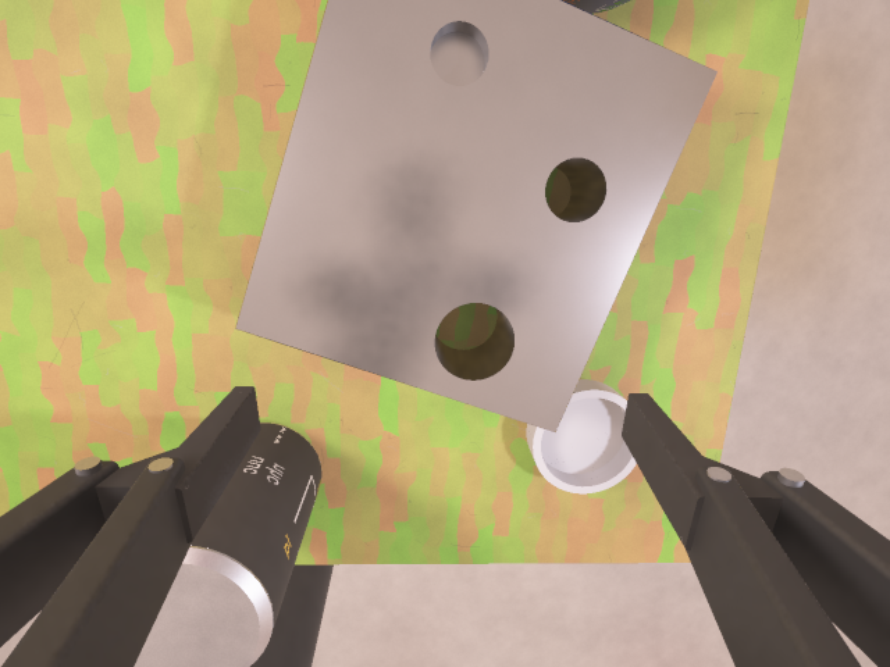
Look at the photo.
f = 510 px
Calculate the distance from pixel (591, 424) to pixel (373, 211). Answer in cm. 18.8 centimeters
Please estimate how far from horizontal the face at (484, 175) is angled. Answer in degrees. 0°
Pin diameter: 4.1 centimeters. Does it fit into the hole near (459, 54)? no
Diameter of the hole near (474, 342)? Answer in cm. 3.9 centimeters
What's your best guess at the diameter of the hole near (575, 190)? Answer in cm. 2.9 centimeters
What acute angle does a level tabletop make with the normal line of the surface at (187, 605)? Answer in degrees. 90°
